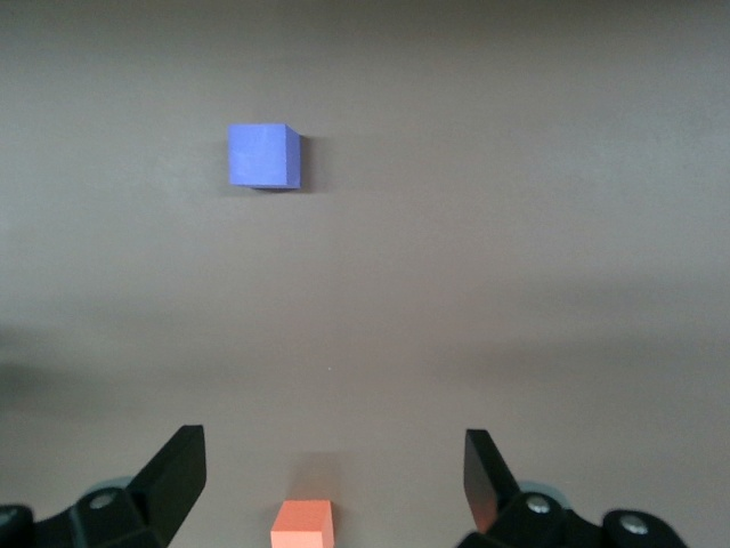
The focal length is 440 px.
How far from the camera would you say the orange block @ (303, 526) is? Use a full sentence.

The camera is separated from the orange block @ (303, 526) by 520 mm.

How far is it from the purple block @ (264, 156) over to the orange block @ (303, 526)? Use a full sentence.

The Euclidean distance from the purple block @ (264, 156) to the orange block @ (303, 526) measures 425 mm.

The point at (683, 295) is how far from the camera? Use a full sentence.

The photo places the point at (683, 295) at a depth of 493 mm.

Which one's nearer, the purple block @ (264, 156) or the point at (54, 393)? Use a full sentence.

Of the purple block @ (264, 156) and the point at (54, 393), nearest the camera position is the purple block @ (264, 156).

